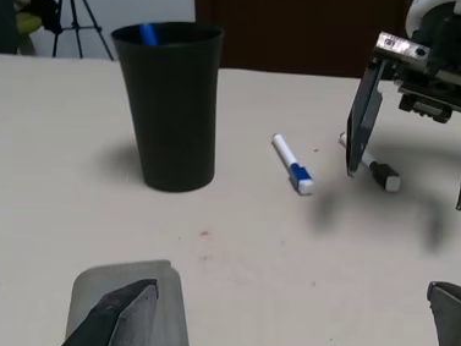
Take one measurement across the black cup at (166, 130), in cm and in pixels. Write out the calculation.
Actual size ~ 12.9 cm
Endpoints: (166, 23), (166, 190)
Size in pixels = 190 - 23 = 167 px
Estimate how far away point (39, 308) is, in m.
0.270
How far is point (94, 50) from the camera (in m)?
2.233
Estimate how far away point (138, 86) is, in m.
0.328
